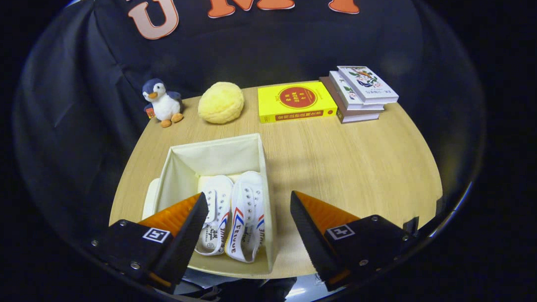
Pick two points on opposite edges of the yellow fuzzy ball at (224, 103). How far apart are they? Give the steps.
Physical span ≈ 15.3 cm
Edges: (198, 103), (244, 103)
Span in the image = 244 - 198 = 46 px
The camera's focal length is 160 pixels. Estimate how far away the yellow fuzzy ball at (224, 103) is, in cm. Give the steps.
Distance = focal length * physical span / span in the image = 160 * 15.3 / 46 = 53.2 cm
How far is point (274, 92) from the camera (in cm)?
59.5
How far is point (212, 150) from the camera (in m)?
0.306
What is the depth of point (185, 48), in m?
0.665
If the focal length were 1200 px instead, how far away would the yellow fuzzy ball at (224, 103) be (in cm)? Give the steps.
Distance = focal length * physical span / span in the image = 1200 * 15.3 / 46 = 399.1 cm
